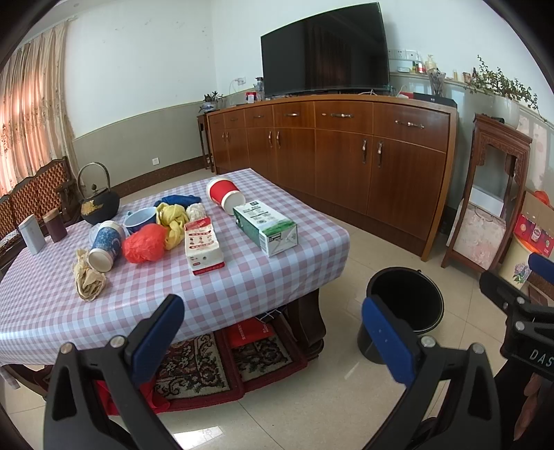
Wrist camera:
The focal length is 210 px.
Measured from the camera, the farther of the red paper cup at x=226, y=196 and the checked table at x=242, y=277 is the red paper cup.
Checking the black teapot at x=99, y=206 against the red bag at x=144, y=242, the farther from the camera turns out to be the black teapot.
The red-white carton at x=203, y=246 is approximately 50 mm in width.
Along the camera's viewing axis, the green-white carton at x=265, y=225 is 316 mm out.
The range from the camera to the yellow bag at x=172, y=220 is 387 mm.
